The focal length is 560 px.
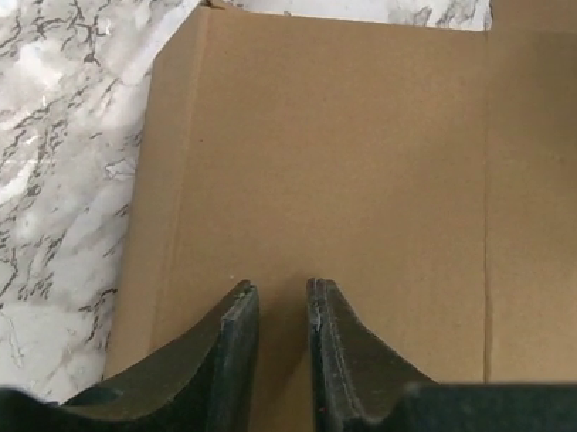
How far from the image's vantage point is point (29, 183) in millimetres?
192

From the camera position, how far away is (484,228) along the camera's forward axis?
0.156 metres

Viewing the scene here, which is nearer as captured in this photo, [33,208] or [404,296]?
[404,296]

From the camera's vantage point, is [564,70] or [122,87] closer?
[564,70]

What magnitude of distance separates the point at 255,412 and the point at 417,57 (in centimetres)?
11.4

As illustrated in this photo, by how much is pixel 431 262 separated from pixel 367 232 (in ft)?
0.064

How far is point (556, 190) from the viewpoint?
0.159 m

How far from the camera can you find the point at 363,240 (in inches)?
6.15

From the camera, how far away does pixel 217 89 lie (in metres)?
0.169

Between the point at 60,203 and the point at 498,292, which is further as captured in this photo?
the point at 60,203

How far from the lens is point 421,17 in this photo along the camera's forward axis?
317 millimetres

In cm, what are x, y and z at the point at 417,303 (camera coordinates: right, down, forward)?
(3.6, 2.4, 15.2)

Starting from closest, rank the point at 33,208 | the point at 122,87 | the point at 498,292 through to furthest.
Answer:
the point at 498,292, the point at 33,208, the point at 122,87

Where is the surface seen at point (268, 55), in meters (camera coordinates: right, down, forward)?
(-0.006, -0.049, 0.172)

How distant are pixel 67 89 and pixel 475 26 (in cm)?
25.3

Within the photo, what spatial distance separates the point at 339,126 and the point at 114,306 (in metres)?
0.103

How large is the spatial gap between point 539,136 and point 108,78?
0.154 metres

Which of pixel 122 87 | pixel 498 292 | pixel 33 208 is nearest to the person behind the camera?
pixel 498 292

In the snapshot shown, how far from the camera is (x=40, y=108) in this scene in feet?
0.648

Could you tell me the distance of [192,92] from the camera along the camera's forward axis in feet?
0.555

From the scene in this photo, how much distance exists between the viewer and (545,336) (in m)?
0.149

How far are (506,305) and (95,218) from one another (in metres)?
0.141

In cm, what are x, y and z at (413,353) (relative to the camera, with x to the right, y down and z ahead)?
(3.4, 3.7, 14.9)
